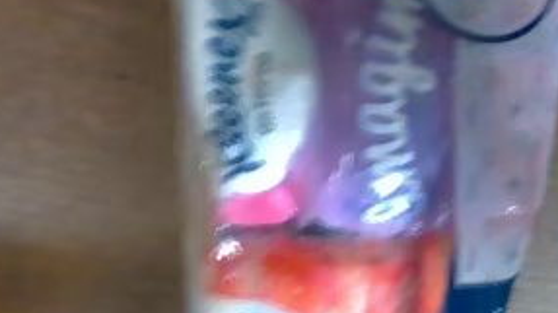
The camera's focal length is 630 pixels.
<question>What's the as-the-crow-flies distance from pixel (94, 286) to pixel (205, 35) in cm?</question>
<answer>10.7</answer>
<question>Distance between pixel (203, 275) and pixel (156, 265) please
(in cm)</question>
<answer>6.9</answer>
<question>Need depth of pixel (205, 35) from the camera. (in cm)</question>
<answer>10.3</answer>
<question>Checking: how far is pixel (207, 43) from pixel (452, 220) in cm?</question>
<answer>4.9</answer>
